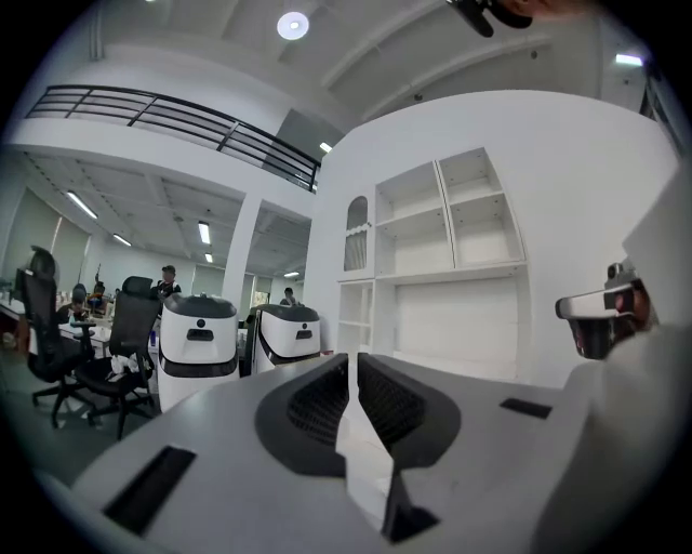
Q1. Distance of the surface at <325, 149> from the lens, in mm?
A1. 3718 millimetres.

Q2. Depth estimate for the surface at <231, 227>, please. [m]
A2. 2.671 metres.

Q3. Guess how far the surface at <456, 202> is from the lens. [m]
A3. 0.638 metres.

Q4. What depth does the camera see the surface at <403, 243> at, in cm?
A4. 106.2 centimetres.

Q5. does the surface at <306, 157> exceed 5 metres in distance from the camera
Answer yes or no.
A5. No.

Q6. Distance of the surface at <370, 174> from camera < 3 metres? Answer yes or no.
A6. Yes.

